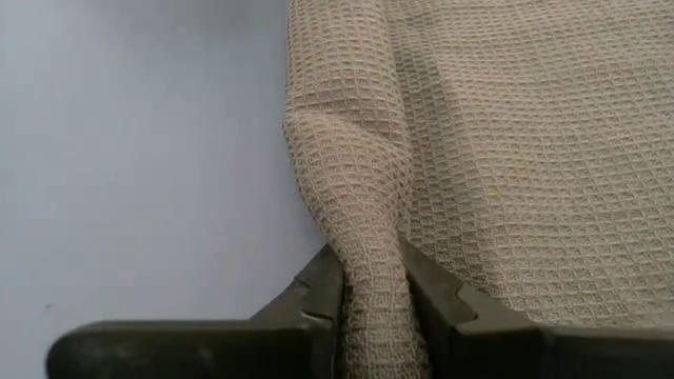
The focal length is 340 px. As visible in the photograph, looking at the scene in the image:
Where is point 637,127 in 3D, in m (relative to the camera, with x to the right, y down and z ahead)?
(0.116, -0.025, 0.131)

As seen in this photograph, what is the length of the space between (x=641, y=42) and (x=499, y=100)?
0.226 feet

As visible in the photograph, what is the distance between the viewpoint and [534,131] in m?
0.134

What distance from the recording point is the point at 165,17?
0.151m

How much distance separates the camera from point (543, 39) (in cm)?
14.9

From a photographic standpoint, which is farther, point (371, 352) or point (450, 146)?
point (450, 146)

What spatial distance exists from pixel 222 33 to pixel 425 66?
0.285ft

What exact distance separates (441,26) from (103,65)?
14.7 centimetres

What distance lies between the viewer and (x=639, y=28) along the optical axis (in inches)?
5.73

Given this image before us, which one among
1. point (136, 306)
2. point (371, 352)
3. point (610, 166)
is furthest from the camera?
point (610, 166)

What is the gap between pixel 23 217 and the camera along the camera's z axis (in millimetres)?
113

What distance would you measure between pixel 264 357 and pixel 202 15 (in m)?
0.157

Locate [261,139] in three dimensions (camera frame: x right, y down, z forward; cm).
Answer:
(-2.7, -1.8, 11.9)

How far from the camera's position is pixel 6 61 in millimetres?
145

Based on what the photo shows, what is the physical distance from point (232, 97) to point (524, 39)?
0.129 m

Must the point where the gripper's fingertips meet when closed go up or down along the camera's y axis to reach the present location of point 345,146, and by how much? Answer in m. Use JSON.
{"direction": "up", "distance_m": 0.032}

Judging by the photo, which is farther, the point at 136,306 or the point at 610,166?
the point at 610,166

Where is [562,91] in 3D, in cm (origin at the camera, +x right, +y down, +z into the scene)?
(9.3, -4.2, 14.1)

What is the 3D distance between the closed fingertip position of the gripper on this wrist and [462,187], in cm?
4.3

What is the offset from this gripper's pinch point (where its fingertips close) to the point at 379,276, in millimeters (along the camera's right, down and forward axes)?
(0, 3, -25)

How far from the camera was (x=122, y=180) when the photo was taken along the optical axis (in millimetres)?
118

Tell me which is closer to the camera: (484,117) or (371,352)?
(371,352)

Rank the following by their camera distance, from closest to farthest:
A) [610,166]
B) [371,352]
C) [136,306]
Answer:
[371,352]
[136,306]
[610,166]

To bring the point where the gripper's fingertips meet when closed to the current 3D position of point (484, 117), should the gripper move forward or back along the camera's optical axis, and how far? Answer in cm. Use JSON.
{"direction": "forward", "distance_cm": 2.5}

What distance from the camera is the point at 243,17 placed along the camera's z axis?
0.146 metres

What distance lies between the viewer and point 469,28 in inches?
5.98

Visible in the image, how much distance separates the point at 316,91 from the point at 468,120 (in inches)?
2.41
